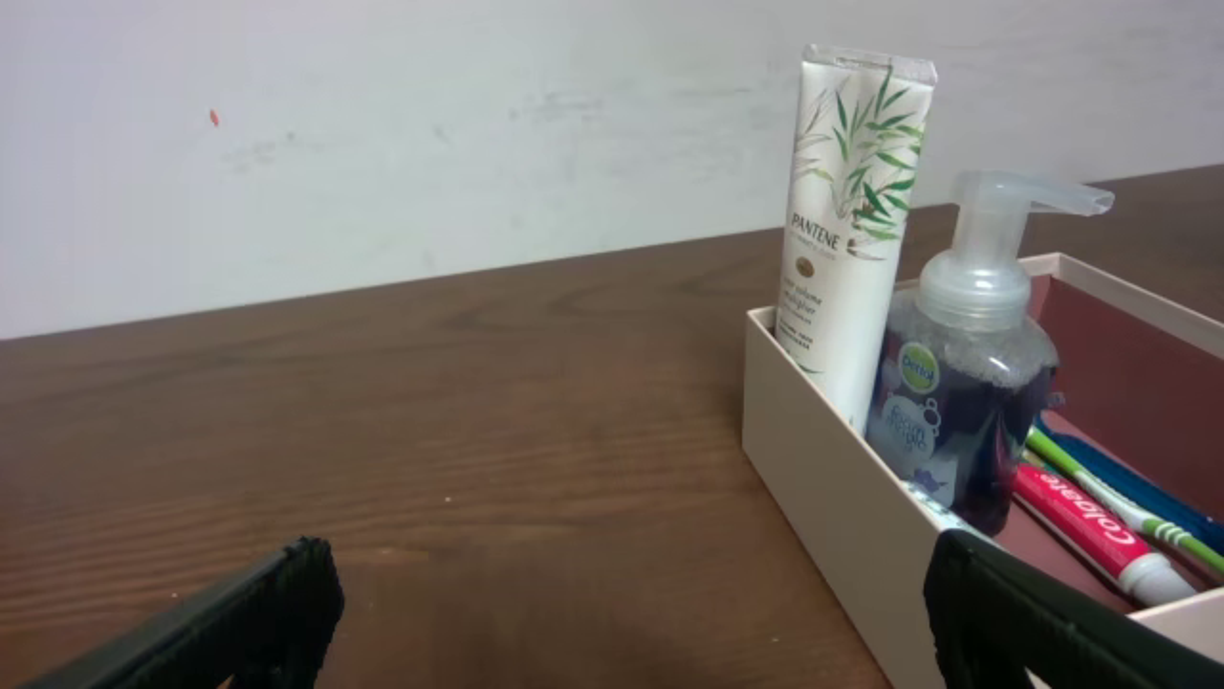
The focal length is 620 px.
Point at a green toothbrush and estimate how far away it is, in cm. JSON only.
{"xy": [1140, 519], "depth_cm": 28.5}
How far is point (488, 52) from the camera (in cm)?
51.6
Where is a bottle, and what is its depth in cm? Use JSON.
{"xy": [966, 355], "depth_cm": 25.5}
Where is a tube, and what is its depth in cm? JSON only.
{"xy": [865, 88], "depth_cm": 22.9}
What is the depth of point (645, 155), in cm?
58.6
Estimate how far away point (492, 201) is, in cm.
58.1
